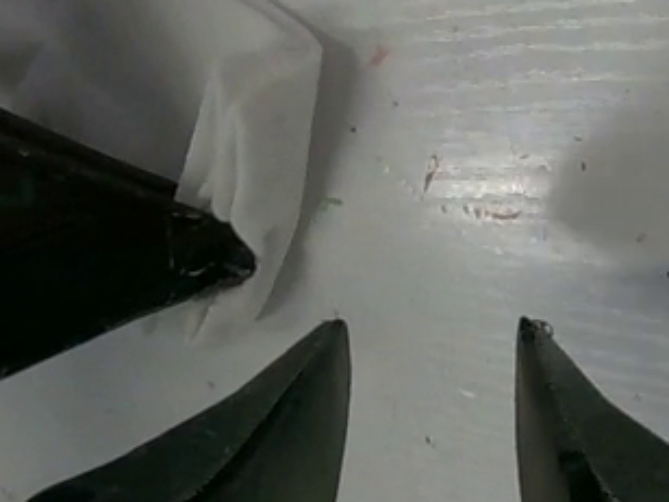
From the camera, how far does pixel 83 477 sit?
0.089m

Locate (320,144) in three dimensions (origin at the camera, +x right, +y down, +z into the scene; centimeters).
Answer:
(-0.3, -2.5, 20.2)

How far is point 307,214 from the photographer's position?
0.212 m

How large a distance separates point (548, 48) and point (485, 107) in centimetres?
1.9

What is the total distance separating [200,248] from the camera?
0.674 feet

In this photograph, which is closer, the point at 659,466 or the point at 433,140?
the point at 659,466

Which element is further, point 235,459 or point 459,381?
point 459,381

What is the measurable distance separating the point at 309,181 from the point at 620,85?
0.082 meters

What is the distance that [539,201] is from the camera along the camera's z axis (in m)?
0.171

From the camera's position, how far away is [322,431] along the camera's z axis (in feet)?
0.421

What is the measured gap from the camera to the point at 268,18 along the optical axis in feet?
0.651

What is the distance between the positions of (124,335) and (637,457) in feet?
0.703

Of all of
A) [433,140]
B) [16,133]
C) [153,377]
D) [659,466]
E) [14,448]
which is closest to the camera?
[659,466]

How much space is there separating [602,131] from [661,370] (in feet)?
0.165

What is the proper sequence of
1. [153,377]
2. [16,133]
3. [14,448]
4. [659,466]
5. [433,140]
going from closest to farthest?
[659,466] < [433,140] < [16,133] < [153,377] < [14,448]

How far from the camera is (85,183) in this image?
19.7 cm

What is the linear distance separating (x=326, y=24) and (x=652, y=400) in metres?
0.107

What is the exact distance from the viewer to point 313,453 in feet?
0.394

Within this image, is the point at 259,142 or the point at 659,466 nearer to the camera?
the point at 659,466

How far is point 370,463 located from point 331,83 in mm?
101

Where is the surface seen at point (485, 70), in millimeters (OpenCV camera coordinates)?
(30, -36, 169)

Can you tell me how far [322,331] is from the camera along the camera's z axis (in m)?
0.142

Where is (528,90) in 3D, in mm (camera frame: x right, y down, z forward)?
(38, -32, 164)
